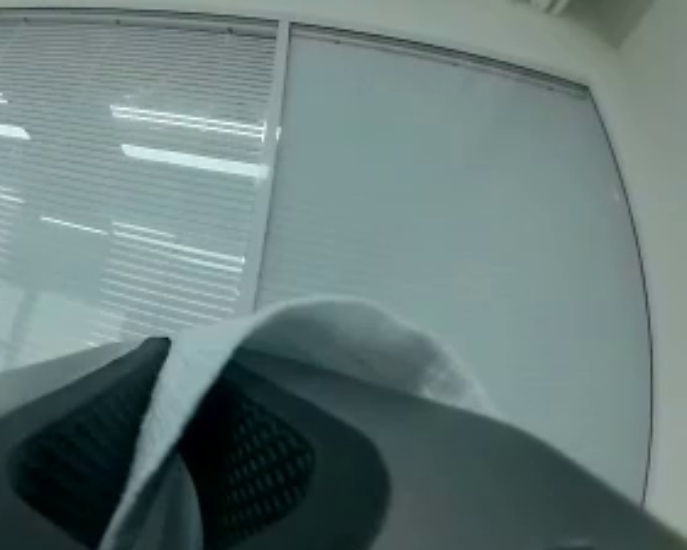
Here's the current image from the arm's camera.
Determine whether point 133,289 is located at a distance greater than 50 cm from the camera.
yes
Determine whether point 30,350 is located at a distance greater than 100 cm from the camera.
no
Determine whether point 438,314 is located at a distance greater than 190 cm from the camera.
no
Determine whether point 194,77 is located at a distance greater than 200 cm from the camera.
no
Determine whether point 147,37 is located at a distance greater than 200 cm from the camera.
no
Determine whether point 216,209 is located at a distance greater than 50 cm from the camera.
yes
